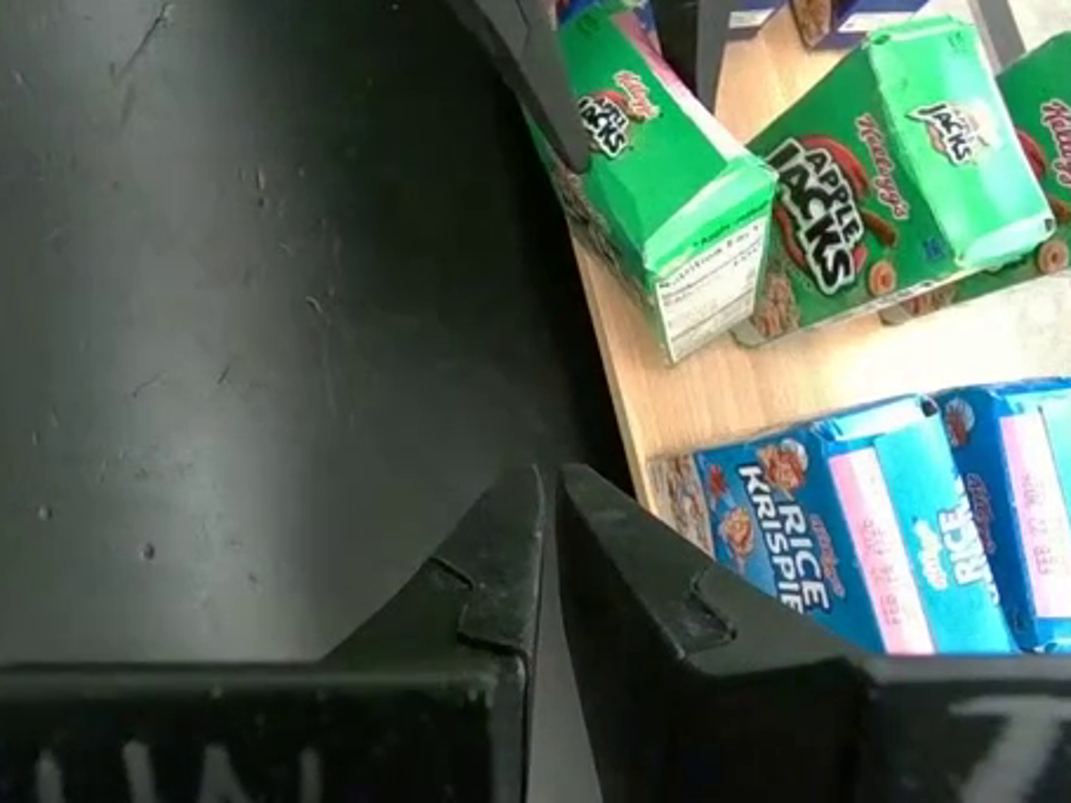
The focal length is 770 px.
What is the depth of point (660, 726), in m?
0.06
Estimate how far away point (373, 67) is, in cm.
37.4
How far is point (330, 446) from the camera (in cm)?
33.9
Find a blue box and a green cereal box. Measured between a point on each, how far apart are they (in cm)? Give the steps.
Blue box: at (1036, 441), depth ≈ 20.7 cm
Green cereal box: at (909, 206), depth ≈ 22.7 cm
Offset in the image plane ≈ 7.3 cm
Depth offset = 22.7 - 20.7 = 2.0 cm
Total distance = √(offset in the image plane² + depth offset²) = √(7.3² + 2.0²) = 7.6 cm
